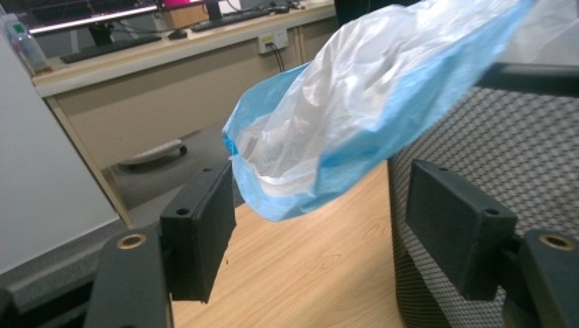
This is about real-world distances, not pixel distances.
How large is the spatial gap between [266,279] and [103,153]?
1.22 meters

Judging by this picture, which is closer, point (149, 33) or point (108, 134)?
point (108, 134)

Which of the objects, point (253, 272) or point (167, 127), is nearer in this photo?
point (253, 272)

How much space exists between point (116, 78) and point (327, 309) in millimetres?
1254

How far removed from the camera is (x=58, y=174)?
1.18 meters

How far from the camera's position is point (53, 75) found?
1086mm

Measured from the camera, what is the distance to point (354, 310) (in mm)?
313

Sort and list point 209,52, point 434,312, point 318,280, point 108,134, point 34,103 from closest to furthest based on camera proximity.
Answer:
1. point 434,312
2. point 318,280
3. point 34,103
4. point 108,134
5. point 209,52

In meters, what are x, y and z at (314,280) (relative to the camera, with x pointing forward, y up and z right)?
(0.351, -0.139, 0.029)

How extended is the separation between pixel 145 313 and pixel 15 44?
55.35 inches

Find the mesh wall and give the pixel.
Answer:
(505, 149)

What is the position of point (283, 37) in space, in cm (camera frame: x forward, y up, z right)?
(152.5, 65.1, -3.7)

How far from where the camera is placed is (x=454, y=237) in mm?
77

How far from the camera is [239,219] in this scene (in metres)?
0.46

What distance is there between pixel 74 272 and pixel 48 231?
20.4 cm

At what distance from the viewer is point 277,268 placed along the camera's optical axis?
1.229 feet

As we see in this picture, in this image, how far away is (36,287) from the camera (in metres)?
1.19

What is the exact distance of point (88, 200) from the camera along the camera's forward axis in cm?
127.9
